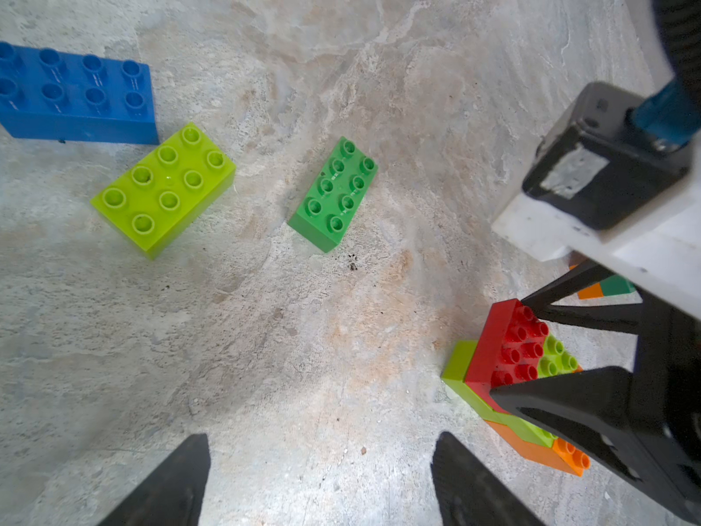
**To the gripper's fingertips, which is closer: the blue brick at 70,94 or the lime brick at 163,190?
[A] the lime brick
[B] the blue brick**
[A]

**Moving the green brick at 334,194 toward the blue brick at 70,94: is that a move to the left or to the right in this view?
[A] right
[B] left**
[B]

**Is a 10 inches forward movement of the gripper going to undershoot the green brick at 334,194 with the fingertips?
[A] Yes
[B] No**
[B]

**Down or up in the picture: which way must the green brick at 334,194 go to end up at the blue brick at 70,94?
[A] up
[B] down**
[A]

